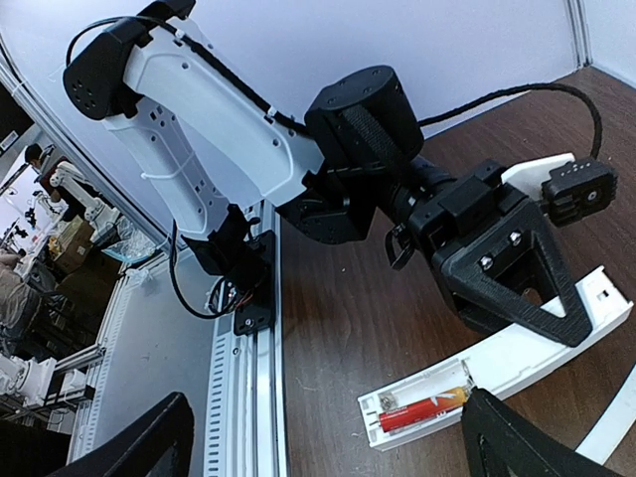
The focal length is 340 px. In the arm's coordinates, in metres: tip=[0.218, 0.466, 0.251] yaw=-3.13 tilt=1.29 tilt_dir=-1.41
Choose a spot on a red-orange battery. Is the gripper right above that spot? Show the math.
Red-orange battery: pixel (422, 408)
Spot straight below the gripper: (452, 473)
Offset right in the picture ≈ 0.015 m (measured parallel to the ground, though from here the point appears left of the landing spot)
Offset up in the picture ≈ 0.018 m
Picture right, in the arm's axes = (cos(yaw), sin(yaw)) = (cos(-3.13), sin(-3.13)) = (-1.000, -0.012)
Picture up, in the arm's axes = (-sin(yaw), cos(yaw)) = (0.012, -1.000)
Move = offset right · picture right + offset up · picture up = 0.015 · (-1.000, -0.012) + 0.018 · (0.012, -1.000) = (-0.015, -0.018) m
Goal = tip + move = (0.218, 0.466) + (-0.015, -0.018) = (0.203, 0.448) m
Distance to move = √((-0.015)² + (-0.018)²) = 0.023 m
Lined up (within 0.02 m)? 0.023 ≥ 0.02, so no
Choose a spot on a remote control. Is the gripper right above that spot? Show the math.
Remote control: pixel (517, 363)
Spot straight below the gripper: (452, 473)
Offset right in the picture ≈ 0.064 m
Offset up in the picture ≈ 0.027 m
Picture right, in the arm's axes = (cos(yaw), sin(yaw)) = (cos(-3.13), sin(-3.13)) = (-1.000, -0.012)
Picture up, in the arm's axes = (-sin(yaw), cos(yaw)) = (0.012, -1.000)
Move = offset right · picture right + offset up · picture up = 0.064 · (-1.000, -0.012) + 0.027 · (0.012, -1.000) = (-0.064, -0.028) m
Goal = tip + move = (0.218, 0.466) + (-0.064, -0.028) = (0.154, 0.438) m
Distance to move = √((-0.064)² + (-0.028)²) = 0.070 m
Lined up (within 0.02 m)? 0.070 ≥ 0.02, so no
